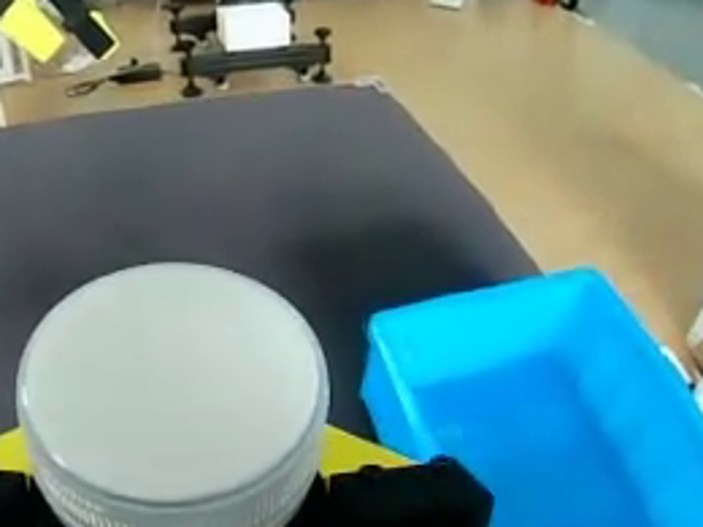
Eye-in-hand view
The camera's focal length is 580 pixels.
Q: Compute the depth of the grey cap at pixel (177, 412) in camera coordinates.
A. 174 millimeters B. 70 millimeters C. 110 millimeters
A: B
Q: So which is further, the spot at (420, 371) or the spot at (241, 98)?
A. the spot at (241, 98) B. the spot at (420, 371)
A: A
Q: Of the spot at (90, 374) and the spot at (617, 241), is the latter farther from the camera?
A. No B. Yes
A: B
Q: Give the depth of the spot at (20, 222) relative to the camera.
A. 224 millimeters B. 919 millimeters C. 454 millimeters
A: C
Q: Give an estimate of the distance between the grey cap at pixel (177, 412) and the spot at (617, 241).
A. 1948 millimeters B. 431 millimeters C. 4142 millimeters D. 917 millimeters
A: A
Q: From this vantage point, how far off is the spot at (461, 131)?
A. 1474 millimeters B. 2239 millimeters C. 970 millimeters D. 3402 millimeters
A: B
Q: Give the depth of the spot at (269, 312) relative to the camera.
A. 157 millimeters B. 84 millimeters
A: B
